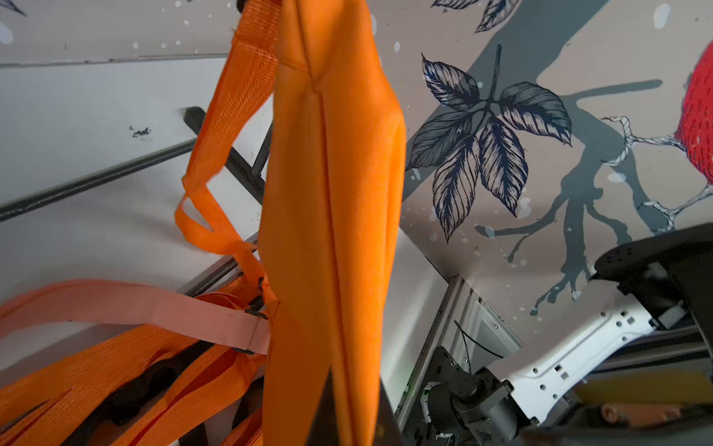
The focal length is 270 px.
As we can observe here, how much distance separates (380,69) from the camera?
7.3cm

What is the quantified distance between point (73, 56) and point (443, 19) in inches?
24.17

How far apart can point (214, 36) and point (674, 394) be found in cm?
117.1

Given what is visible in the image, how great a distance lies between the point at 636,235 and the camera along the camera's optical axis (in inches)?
18.26

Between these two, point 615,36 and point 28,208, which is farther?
point 615,36

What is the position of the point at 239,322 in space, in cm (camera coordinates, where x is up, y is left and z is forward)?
(-10.9, 13.7, 32.0)

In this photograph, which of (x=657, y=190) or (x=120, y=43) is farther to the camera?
(x=120, y=43)

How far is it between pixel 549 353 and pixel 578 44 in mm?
396

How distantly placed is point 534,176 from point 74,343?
67.2 cm

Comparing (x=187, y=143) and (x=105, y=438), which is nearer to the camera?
(x=105, y=438)

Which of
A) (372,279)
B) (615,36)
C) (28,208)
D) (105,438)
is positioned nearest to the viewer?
(372,279)

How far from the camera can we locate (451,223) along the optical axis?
0.64 meters

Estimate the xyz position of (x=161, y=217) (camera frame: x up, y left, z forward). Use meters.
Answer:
(0.008, 0.271, 0.377)

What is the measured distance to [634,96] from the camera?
0.39m

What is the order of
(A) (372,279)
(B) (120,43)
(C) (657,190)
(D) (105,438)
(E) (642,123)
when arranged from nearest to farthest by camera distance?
(A) (372,279)
(D) (105,438)
(E) (642,123)
(C) (657,190)
(B) (120,43)

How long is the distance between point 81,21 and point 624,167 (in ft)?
2.84

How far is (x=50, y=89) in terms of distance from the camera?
14.90 inches

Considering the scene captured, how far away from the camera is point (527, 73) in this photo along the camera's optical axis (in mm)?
435

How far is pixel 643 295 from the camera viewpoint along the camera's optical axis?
0.34 meters

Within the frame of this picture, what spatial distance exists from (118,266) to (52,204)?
102mm

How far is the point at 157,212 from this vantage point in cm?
37.6

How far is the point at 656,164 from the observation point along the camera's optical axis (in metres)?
0.41

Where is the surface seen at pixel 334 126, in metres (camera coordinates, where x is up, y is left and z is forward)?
(0.022, 0.005, 0.066)
